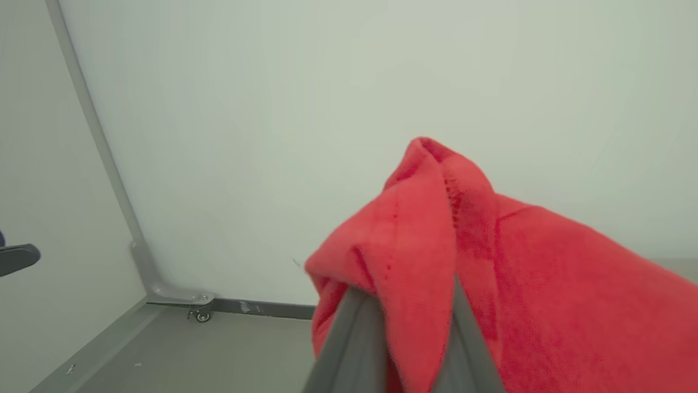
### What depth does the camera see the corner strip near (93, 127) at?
Around 102.4 centimeters.

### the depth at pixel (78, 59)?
Around 97.8 centimeters.

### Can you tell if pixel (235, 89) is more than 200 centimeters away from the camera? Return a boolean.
False

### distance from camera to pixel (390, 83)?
Around 72.3 centimeters.

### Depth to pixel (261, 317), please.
Around 109.3 centimeters.

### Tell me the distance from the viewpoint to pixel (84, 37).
Around 94.4 centimeters.

